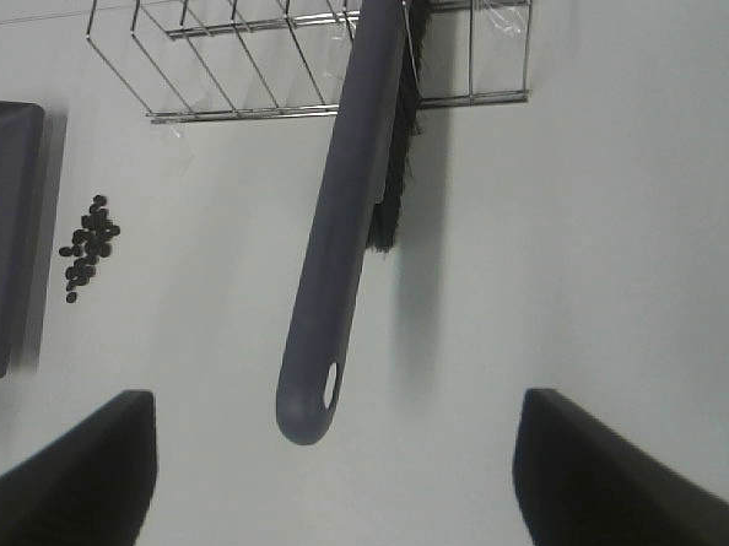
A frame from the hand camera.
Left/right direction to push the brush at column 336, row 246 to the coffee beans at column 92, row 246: left.
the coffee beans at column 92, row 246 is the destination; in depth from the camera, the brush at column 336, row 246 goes farther
